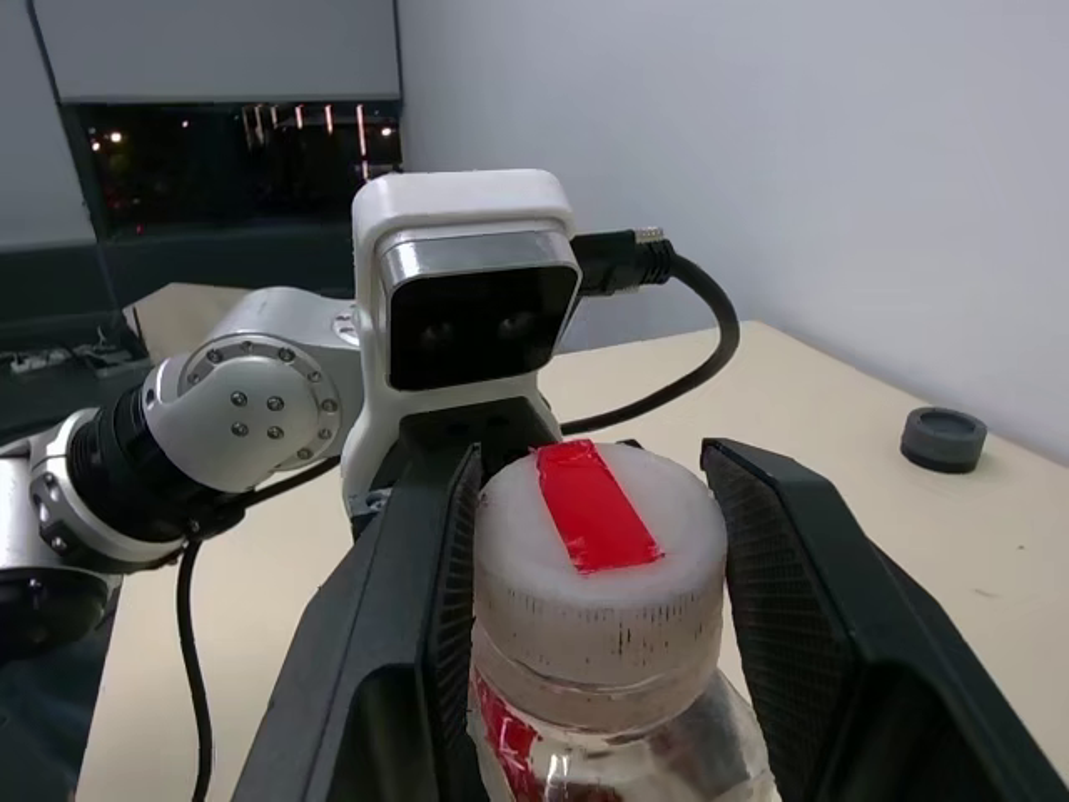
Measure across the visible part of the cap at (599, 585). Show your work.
Actual size ≈ 4.0 cm
Edge pixels: (596, 729), (602, 445)
Size in pixels = √((602 − 596)² + (729 − 445)²) = 284 px
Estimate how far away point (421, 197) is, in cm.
13.3
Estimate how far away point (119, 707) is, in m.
0.355
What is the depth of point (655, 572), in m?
0.080
